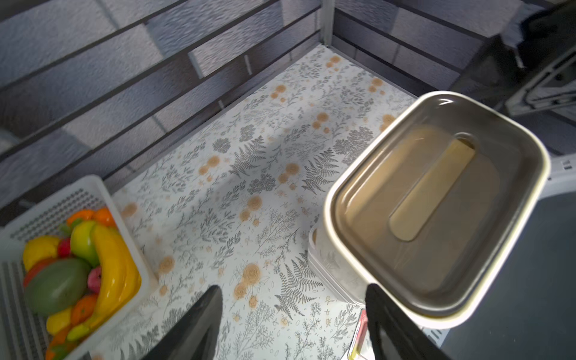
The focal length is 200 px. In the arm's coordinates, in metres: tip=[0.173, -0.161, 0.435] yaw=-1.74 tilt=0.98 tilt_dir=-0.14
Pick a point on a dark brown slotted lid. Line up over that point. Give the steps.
Dark brown slotted lid: pixel (427, 206)
Spot straight below the gripper: (301, 298)
Gap right in the image ≈ 0.108 m
Gap up in the image ≈ 0.058 m
Image right, in the arm's axes = (cos(yaw), sin(yaw)) = (cos(-1.74), sin(-1.74)) = (-0.168, -0.986)
Image up, in the arm's axes = (-sin(yaw), cos(yaw)) = (0.986, -0.168)
Move = gap right × image right + gap up × image up = 0.108 × (-0.168, -0.986) + 0.058 × (0.986, -0.168) = (0.039, -0.116) m
New position = tip + move = (0.173, -0.161) + (0.039, -0.116) = (0.212, -0.277) m
Distance to move = √(0.039² + (-0.116)²) = 0.122 m
Already lined up (within 0.02 m)? 0.122 ≥ 0.02, so no
